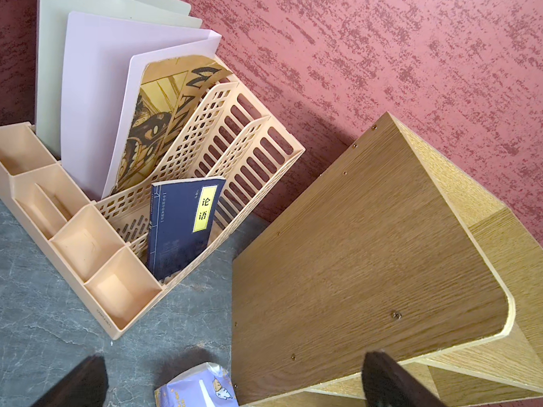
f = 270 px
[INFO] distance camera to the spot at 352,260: 34 centimetres
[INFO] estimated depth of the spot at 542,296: 44 centimetres
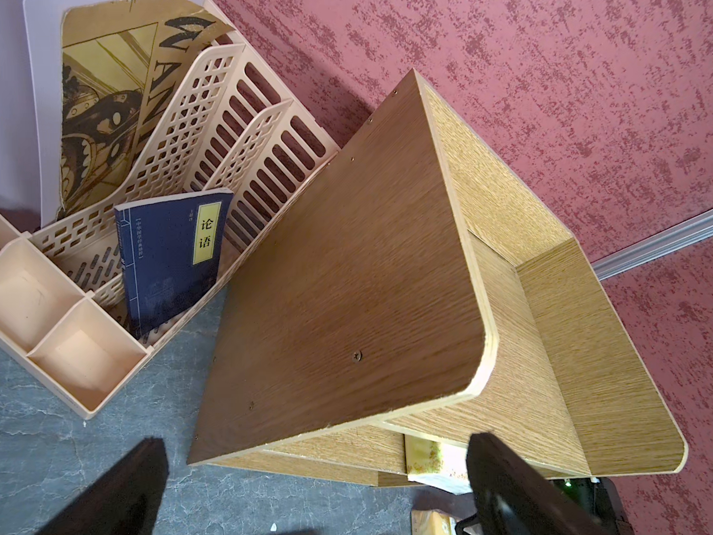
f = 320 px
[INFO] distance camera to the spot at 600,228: 76 centimetres
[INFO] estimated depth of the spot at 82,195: 33 centimetres
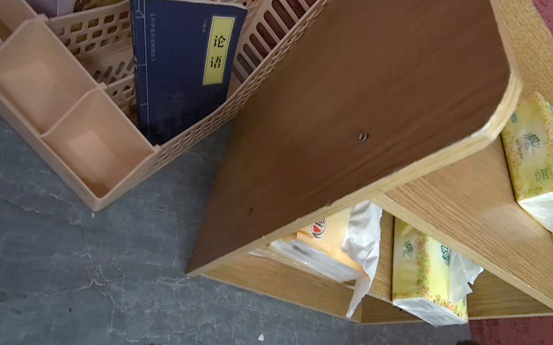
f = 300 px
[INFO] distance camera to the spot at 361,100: 21 centimetres
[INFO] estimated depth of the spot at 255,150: 36 centimetres
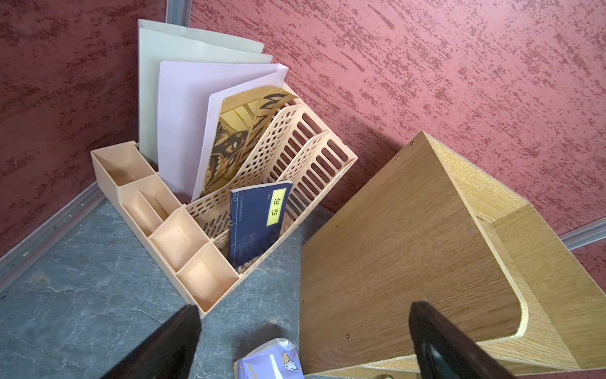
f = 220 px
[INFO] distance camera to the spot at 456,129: 53 centimetres
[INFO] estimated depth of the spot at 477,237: 23 centimetres
